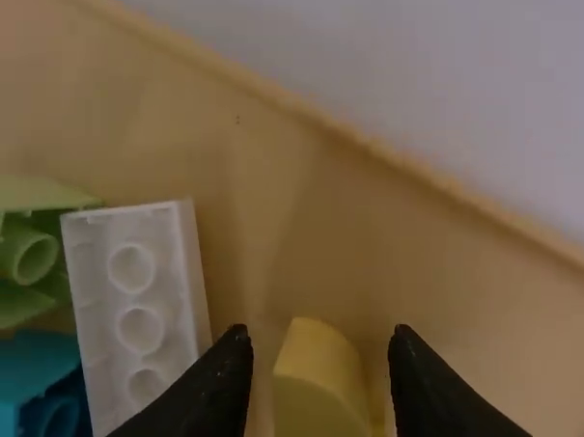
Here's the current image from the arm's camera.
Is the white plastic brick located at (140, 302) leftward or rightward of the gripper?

left

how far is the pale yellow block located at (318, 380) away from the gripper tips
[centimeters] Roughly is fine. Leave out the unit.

2

